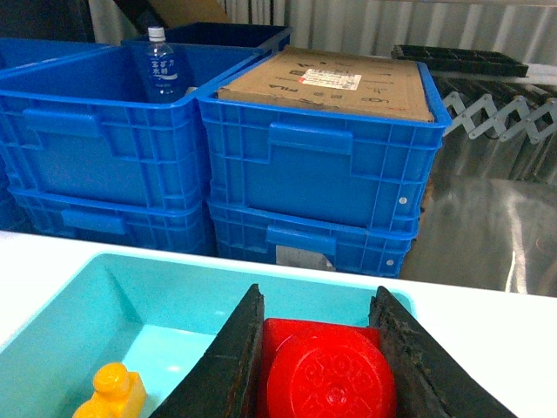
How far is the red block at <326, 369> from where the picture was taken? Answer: about 6.9 cm
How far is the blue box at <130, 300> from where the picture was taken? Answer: about 38.7 cm
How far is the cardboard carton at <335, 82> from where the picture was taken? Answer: about 58.6 cm
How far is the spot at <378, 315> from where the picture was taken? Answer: about 8.7 cm
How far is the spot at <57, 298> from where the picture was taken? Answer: about 30.8 cm
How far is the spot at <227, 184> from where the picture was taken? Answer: about 50.6 cm
